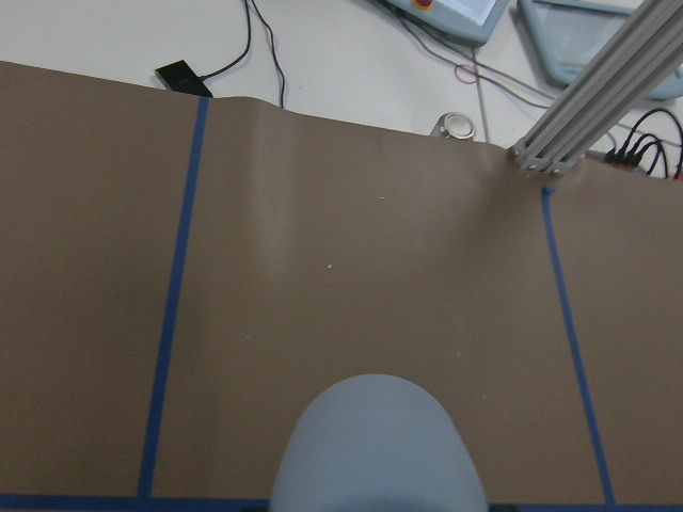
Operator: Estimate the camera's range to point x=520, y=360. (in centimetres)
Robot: 45.5 centimetres
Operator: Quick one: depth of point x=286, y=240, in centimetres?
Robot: 47.9 centimetres
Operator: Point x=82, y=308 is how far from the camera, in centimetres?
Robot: 43.4 centimetres
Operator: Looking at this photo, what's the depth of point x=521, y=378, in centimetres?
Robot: 44.9 centimetres
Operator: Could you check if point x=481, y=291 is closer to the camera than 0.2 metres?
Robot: no
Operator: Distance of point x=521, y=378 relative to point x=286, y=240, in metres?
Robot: 0.252 metres
